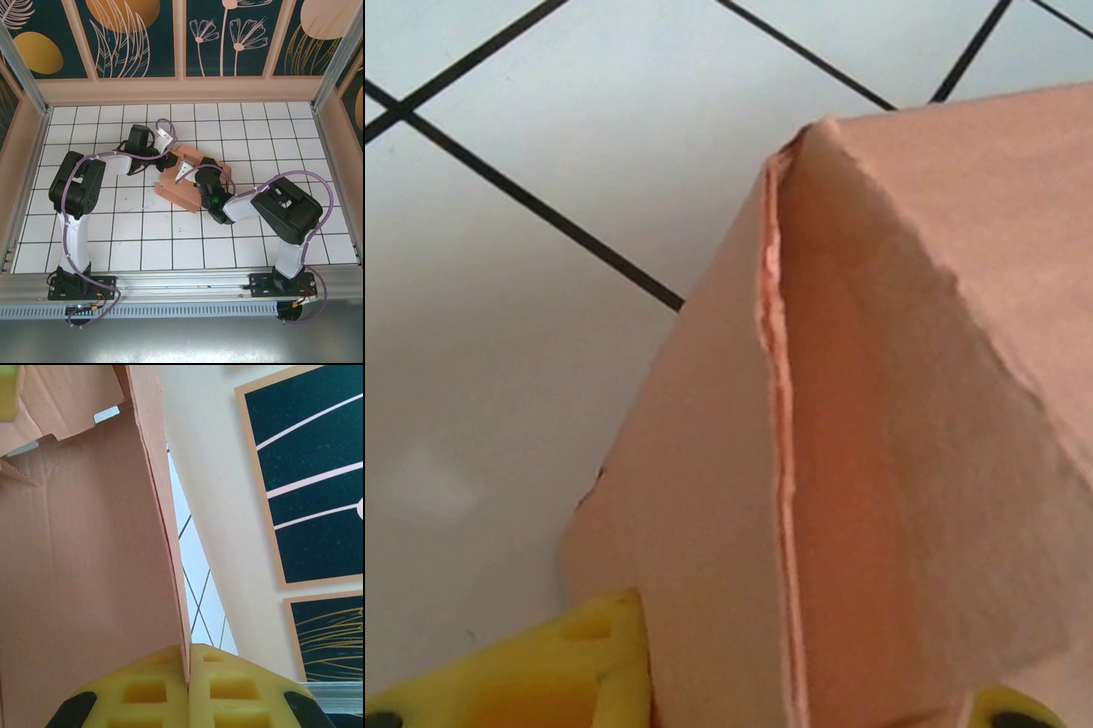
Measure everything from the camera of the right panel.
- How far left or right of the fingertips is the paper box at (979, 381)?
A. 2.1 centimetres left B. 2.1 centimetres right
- B.
